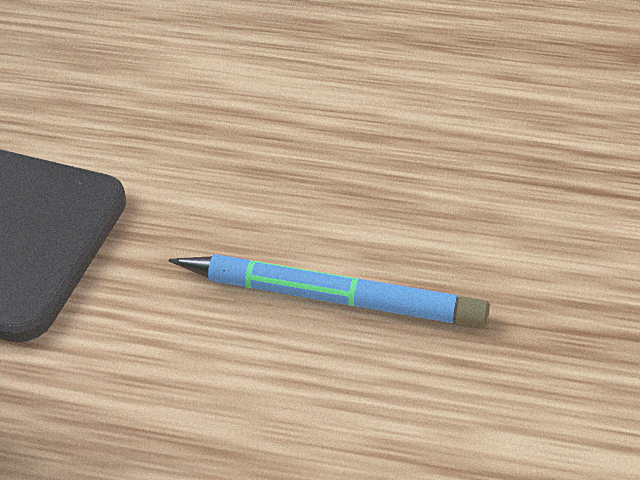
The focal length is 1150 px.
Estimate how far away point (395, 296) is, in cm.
37.0
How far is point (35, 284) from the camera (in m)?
0.379
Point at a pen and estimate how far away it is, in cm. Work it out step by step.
Pixel: (340, 289)
Edge pixels: (169, 260), (488, 315)
Size in pixels = sqrt((488 - 169)**2 + (315 - 260)**2) = 324 px
Real size ~ 10.8 cm
Distance from the camera = focal length * real size / size in pixels = 1150 * 10.8 / 324 = 38.3 cm
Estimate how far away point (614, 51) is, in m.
0.462
